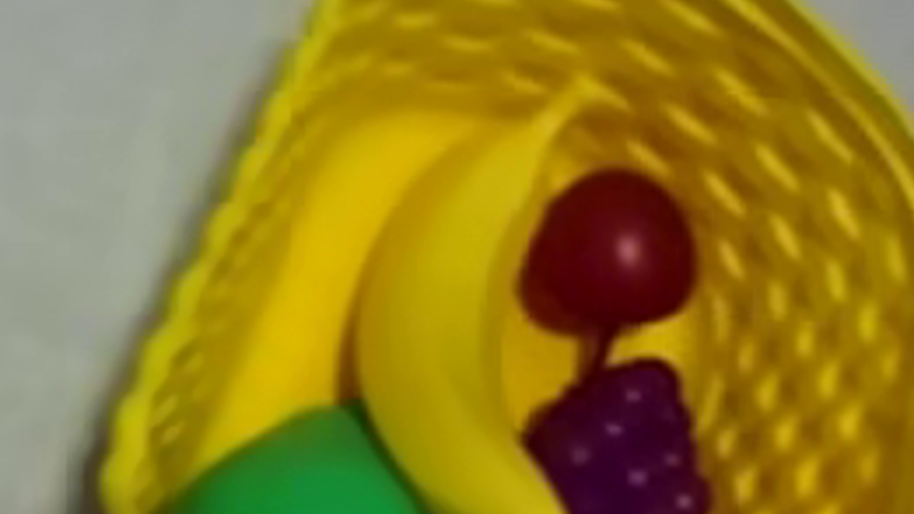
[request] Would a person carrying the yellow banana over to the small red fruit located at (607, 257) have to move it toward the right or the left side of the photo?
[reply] right
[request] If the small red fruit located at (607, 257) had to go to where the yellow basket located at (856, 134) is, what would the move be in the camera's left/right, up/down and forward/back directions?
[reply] right 64 mm, up 32 mm, back 22 mm
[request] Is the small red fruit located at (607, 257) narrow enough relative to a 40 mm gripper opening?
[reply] no
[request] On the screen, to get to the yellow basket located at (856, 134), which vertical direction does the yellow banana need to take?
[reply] up
